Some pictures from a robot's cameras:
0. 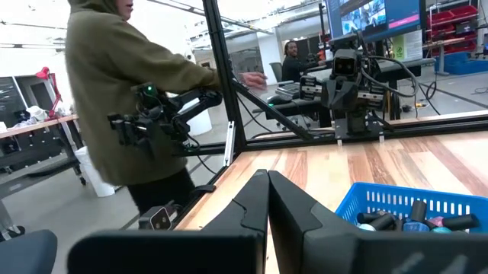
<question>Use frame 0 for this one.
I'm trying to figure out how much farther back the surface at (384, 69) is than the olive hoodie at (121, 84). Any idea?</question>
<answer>roughly 34.4 centimeters</answer>
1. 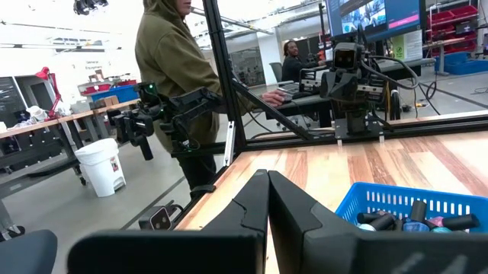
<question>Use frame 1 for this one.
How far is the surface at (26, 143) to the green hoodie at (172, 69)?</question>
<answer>roughly 296.8 centimeters</answer>
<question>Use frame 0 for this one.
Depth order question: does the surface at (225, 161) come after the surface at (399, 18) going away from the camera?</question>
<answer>no</answer>
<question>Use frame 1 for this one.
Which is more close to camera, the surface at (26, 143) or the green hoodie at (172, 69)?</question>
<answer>the green hoodie at (172, 69)</answer>
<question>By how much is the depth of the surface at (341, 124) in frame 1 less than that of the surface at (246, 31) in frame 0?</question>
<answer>392.9 centimeters</answer>
